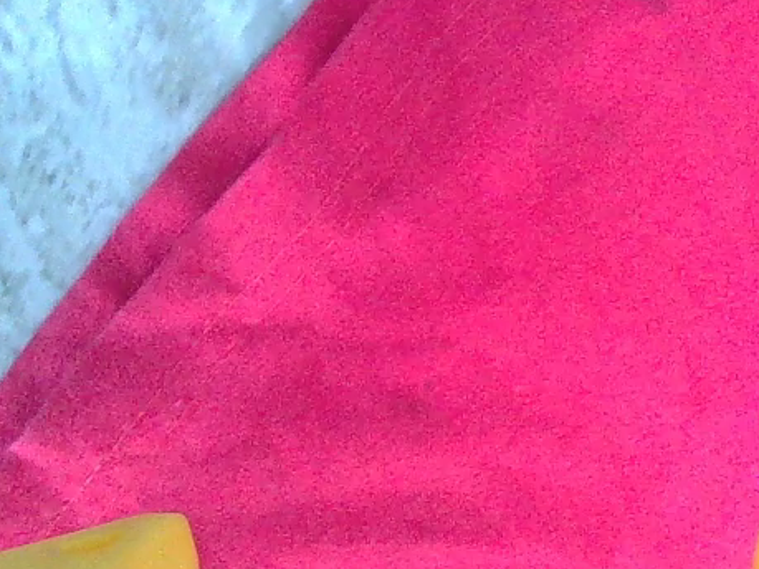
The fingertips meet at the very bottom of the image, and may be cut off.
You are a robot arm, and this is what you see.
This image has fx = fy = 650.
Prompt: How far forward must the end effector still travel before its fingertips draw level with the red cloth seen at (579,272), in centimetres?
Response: 8.2 centimetres

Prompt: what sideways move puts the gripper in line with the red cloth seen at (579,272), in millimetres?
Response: 26 millimetres to the right

